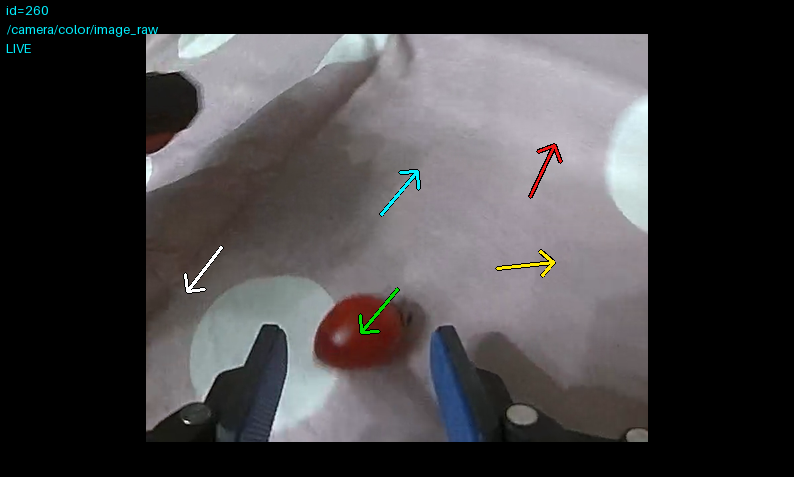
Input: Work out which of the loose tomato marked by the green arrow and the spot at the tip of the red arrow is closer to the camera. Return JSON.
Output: {"value": "loose tomato marked by the green arrow"}
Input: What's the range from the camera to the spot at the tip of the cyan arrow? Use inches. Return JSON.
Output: {"value_in": 7.4}
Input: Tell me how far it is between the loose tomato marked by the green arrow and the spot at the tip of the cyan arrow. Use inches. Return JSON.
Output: {"value_in": 3.4}
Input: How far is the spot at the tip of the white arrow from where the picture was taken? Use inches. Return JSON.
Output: {"value_in": 6.8}
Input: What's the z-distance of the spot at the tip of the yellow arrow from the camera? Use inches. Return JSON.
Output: {"value_in": 6.0}
